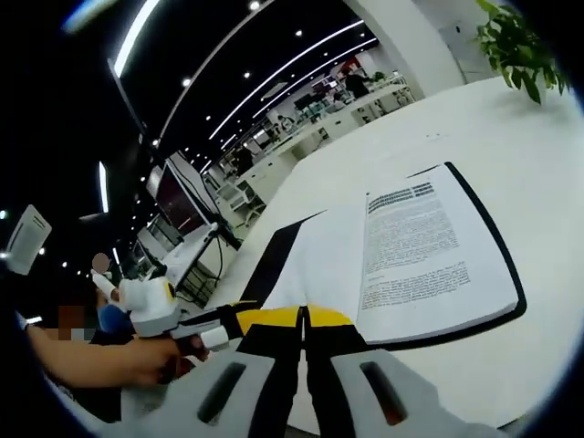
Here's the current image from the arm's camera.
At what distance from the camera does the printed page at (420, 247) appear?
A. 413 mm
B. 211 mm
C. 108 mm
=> B
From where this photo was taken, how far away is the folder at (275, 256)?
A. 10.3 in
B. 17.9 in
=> B
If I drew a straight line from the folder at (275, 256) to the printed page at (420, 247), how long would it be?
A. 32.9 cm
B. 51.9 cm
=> A
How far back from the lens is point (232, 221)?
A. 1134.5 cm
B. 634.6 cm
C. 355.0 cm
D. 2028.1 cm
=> C
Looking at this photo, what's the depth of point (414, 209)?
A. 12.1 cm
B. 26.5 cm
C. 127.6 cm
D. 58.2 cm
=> B
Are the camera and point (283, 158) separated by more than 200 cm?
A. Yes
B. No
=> A
